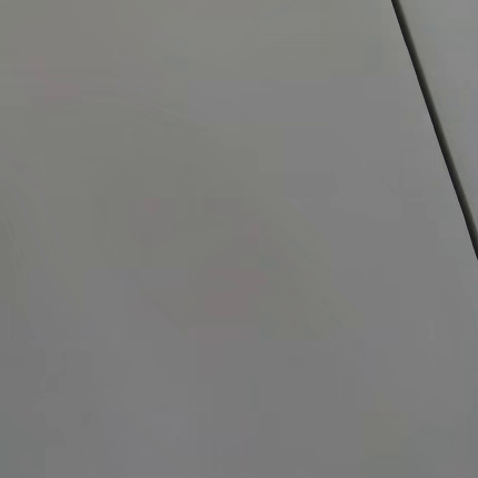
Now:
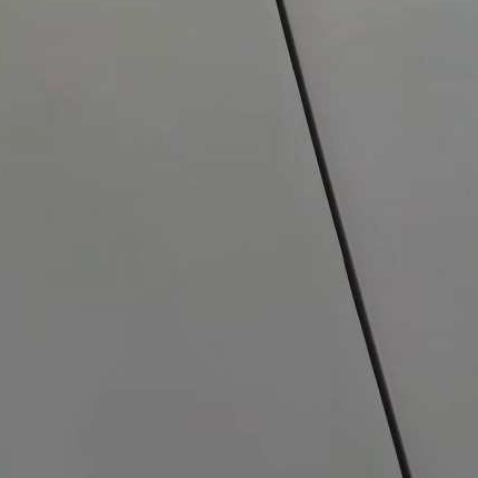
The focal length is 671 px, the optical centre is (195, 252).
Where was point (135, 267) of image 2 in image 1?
[266, 240]
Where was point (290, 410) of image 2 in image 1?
[421, 368]
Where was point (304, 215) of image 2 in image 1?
[425, 185]
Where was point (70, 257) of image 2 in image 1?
[206, 234]
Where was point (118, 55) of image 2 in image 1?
[241, 48]
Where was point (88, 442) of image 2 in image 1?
[232, 401]
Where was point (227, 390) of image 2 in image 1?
[359, 351]
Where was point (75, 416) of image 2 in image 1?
[218, 377]
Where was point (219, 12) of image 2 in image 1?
[333, 2]
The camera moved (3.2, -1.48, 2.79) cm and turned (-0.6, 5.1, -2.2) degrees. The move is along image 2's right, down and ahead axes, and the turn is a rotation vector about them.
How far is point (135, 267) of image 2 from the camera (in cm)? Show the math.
In image 1: (266, 240)
Lens distortion: small
Without the rotation = (266, 240) rotated by (0.6, -5.1, 2.2) degrees = (207, 235)
Disparity in x = 207 − 135 = 72 px
Pixels from centre = 207 − 195 = 12 px
Depth = (focal length × move right − pixels from centre × move ahead) / disparity = (671 × 3.2 − 12 × 2.79) / 72 = (2147.2 − 33.48) / 72 = 2113.72 / 72 = 29.4 cm
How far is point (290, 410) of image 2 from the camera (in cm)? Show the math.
In image 1: (421, 368)
Lens distortion: small
Without the rotation = (421, 368) rotated by (0.6, -5.1, 2.2) degrees = (352, 365)
Disparity in x = 352 − 290 = 62 px
Pixels from centre = 352 − 195 = 157 px
Depth = (focal length × move right − pixels from centre × move ahead) / disparity = (671 × 3.2 − 157 × 2.79) / 62 = (2147.2 − 438.03) / 62 = 1709.17 / 62 = 27.6 cm
